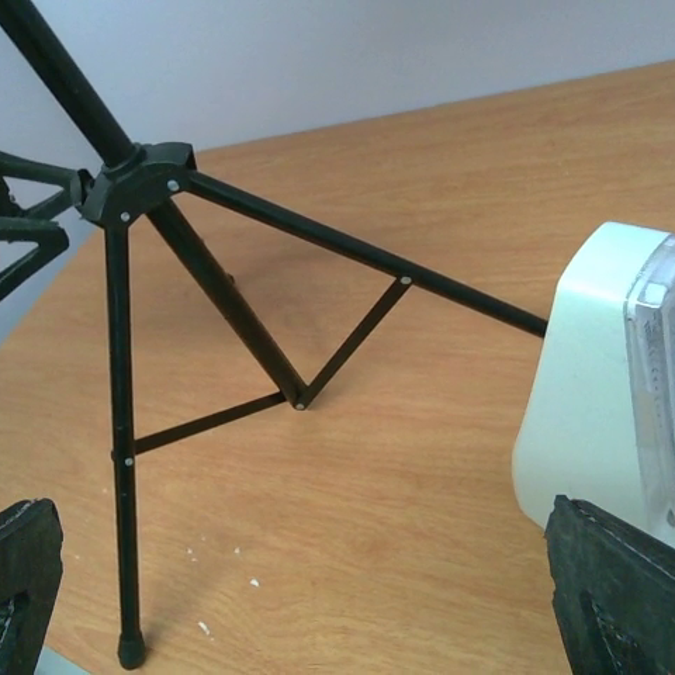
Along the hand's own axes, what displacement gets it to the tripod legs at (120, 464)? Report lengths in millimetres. In the end effector's own frame, reaching the tripod legs at (120, 464) takes a move of 111 mm to the left, 147 mm down and 196 mm forward.
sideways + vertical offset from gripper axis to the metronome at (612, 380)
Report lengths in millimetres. To center the metronome at (612, 380) on the tool axis, the gripper moves 115 mm to the right and 33 mm down.
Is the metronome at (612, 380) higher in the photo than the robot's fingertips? Yes.
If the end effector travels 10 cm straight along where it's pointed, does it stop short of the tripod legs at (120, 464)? yes
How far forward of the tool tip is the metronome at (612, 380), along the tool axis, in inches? About 4.2 in, forward only.
